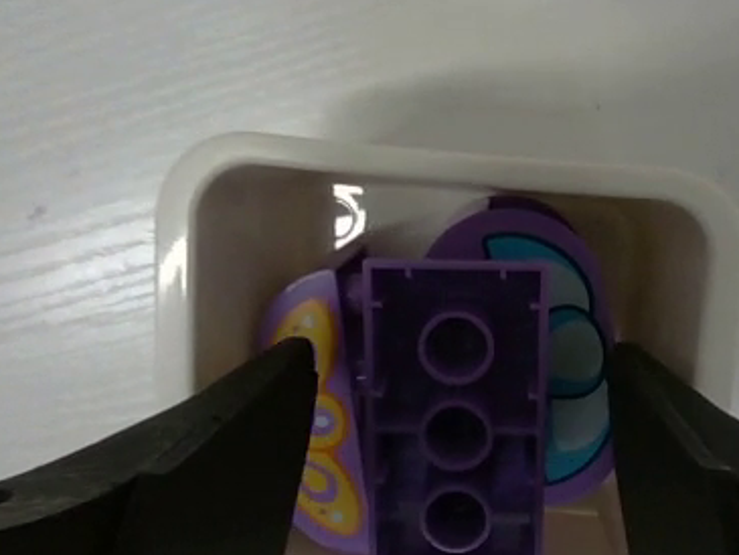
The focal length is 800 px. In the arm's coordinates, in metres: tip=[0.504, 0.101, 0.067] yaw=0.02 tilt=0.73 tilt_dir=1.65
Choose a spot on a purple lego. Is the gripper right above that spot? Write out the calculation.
Purple lego: pixel (454, 430)
Going straight down, the gripper lands at: (458, 359)
Error right in the image ≈ 0.001 m
Error up in the image ≈ -0.010 m
Image right, in the arm's axes = (cos(yaw), sin(yaw)) = (cos(0.02), sin(0.02)) = (1.000, 0.020)
Image up, in the arm's axes = (-sin(yaw), cos(yaw)) = (-0.020, 1.000)
Move = error right × image right + error up × image up = 0.001 × (1.000, 0.020) + (-0.010) × (-0.020, 1.000) = (0.001, -0.010) m
Target = tip + move = (0.504, 0.101) + (0.001, -0.010) = (0.505, 0.091) m
Distance to move = √(0.001² + (-0.010)²) = 0.010 m
Lined up (within 0.02 m)? 0.010 < 0.02, so yes
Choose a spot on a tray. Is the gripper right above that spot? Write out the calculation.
Tray: pixel (432, 163)
Going straight down, the gripper lands at: (458, 359)
Error right in the image ≈ -0.002 m
Error up in the image ≈ 0.037 m
Image right, in the arm's axes = (cos(yaw), sin(yaw)) = (cos(0.02), sin(0.02)) = (1.000, 0.020)
Image up, in the arm's axes = (-sin(yaw), cos(yaw)) = (-0.020, 1.000)
Move = error right × image right + error up × image up = -0.002 × (1.000, 0.020) + 0.037 × (-0.020, 1.000) = (-0.003, 0.037) m
Target = tip + move = (0.504, 0.101) + (-0.003, 0.037) = (0.501, 0.138) m
Distance to move = √((-0.003)² + 0.037²) = 0.037 m
Lined up (within 0.02 m)? 0.037 ≥ 0.02, so no
